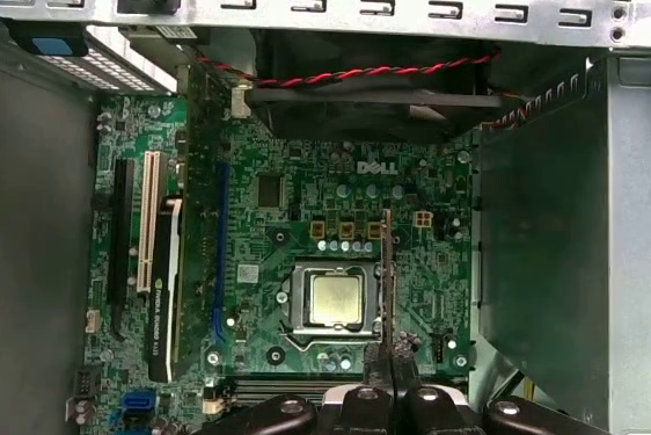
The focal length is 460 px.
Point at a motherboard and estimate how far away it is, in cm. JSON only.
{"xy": [236, 239], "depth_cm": 29.5}
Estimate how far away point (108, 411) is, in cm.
28.1
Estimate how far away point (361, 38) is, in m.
0.155
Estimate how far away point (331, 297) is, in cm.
29.0
